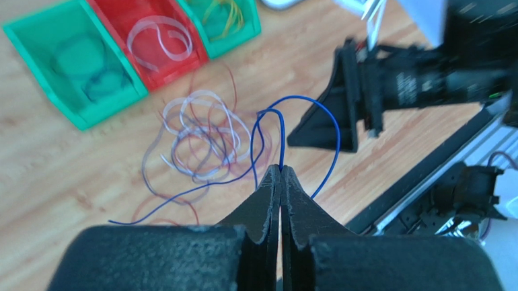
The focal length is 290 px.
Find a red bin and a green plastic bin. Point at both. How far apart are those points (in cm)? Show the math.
Red bin: at (150, 26), depth ≈ 55.3 cm
Green plastic bin: at (90, 82), depth ≈ 50.5 cm
Offset in the image plane ≈ 14.4 cm
Depth offset = 55.3 − 50.5 = 4.8 cm
Straight-line distance = √(offset in the image plane² + depth offset²) = √(14.4² + 4.8²) = 15.2 cm
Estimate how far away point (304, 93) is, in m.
0.587
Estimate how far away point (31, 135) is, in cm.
46.8
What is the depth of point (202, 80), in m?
0.551
